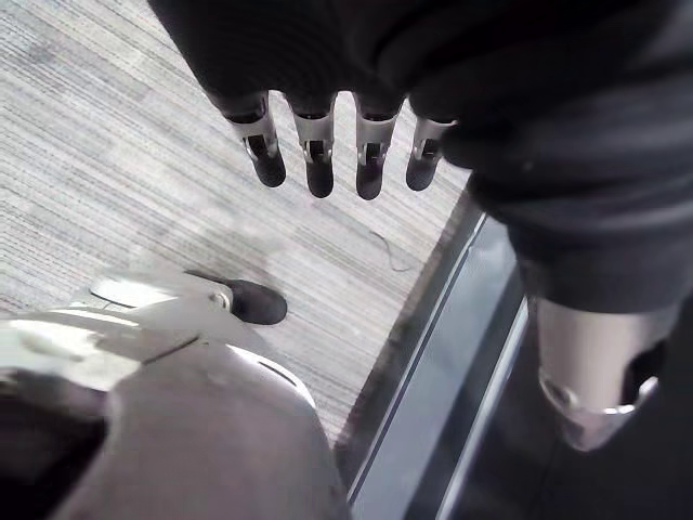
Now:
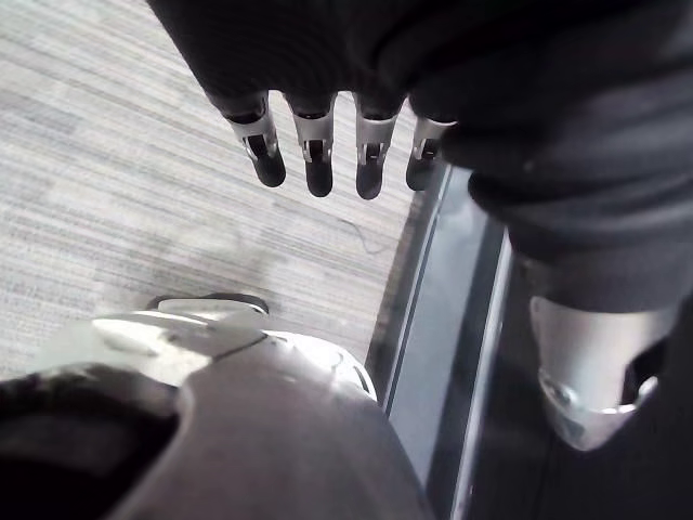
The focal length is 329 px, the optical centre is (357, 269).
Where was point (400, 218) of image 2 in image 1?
[429, 241]
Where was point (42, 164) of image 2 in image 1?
[108, 124]
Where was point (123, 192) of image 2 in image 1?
[177, 165]
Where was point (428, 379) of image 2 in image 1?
[427, 405]
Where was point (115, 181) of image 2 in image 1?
[171, 154]
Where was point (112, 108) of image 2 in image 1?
[183, 85]
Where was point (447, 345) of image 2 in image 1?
[453, 375]
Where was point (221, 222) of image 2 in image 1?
[261, 212]
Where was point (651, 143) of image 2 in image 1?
on the gripper
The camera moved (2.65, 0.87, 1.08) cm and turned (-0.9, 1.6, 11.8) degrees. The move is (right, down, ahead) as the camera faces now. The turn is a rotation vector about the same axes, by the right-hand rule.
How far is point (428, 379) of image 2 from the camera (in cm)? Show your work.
Match in image 1: (427, 405)
Lens distortion: small
Without the rotation = (427, 405) rotated by (0.9, -1.6, -11.8) degrees = (443, 382)
Disparity in x = 443 - 428 = 15 px
Pixels from centre = 443 - 357 = 86 px
Depth = (focal length * move right - pixels from centre * move ahead) / disparity = (329 * 2.65 - 86 * 1.08) / 15 = (871.85 - 92.88) / 15 = 778.97 / 15 = 51.9 cm
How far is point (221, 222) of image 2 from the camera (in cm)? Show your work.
Match in image 1: (261, 212)
Lens distortion: small
Without the rotation = (261, 212) rotated by (0.9, -1.6, -11.8) degrees = (240, 228)
Disparity in x = 240 - 221 = 19 px
Pixels from centre = 240 - 357 = -117 px
Depth = (focal length * move right - pixels from centre * move ahead) / disparity = (329 * 2.65 - (-117) * 1.08) / 19 = (871.85 - (-126.36)) / 19 = 998.21 / 19 = 52.5 cm
